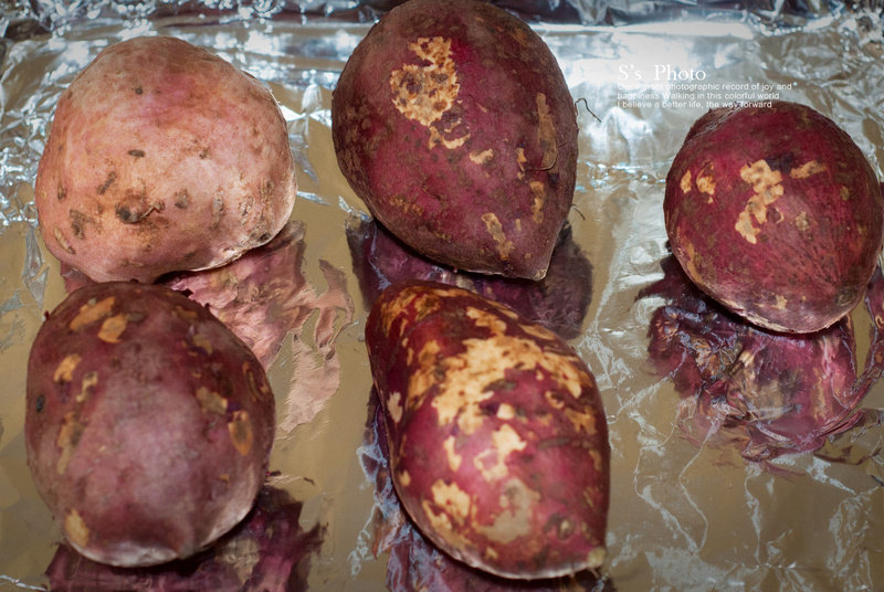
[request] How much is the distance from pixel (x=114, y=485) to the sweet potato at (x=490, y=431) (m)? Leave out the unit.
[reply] 0.126
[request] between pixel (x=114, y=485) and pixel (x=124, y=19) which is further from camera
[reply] pixel (x=124, y=19)
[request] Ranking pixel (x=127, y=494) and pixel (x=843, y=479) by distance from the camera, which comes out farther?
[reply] pixel (x=843, y=479)
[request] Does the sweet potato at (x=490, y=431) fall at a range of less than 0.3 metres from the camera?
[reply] No.
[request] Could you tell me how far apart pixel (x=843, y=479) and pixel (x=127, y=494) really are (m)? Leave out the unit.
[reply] 0.272
